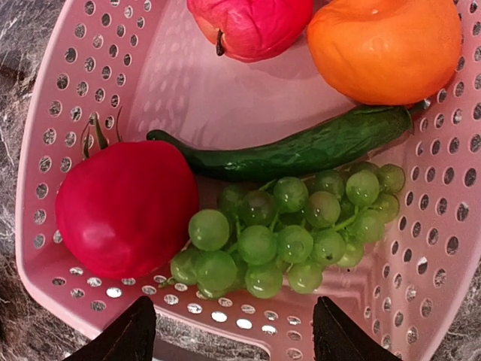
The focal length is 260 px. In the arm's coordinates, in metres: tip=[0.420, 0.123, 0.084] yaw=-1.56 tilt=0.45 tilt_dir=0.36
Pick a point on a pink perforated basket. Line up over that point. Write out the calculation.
Pink perforated basket: pixel (139, 54)
Where the gripper would land: (242, 288)
Gap right in the picture ~ -0.076 m
Gap up in the picture ~ 0.140 m
Picture right, in the arm's axes = (cos(yaw), sin(yaw)) = (cos(-1.56), sin(-1.56)) = (0.011, -1.000)
Picture up, in the arm's axes = (-sin(yaw), cos(yaw)) = (1.000, 0.011)
Move = gap right * picture right + gap up * picture up = -0.076 * (0.011, -1.000) + 0.140 * (1.000, 0.011) = (0.139, 0.078) m
New position = tip + move = (0.420, 0.123) + (0.139, 0.078) = (0.559, 0.201) m
Distance to move = sqrt(0.139**2 + 0.078**2) = 0.159 m
Lined up to begin with (within 0.02 m)? 0.159 >= 0.02, so no
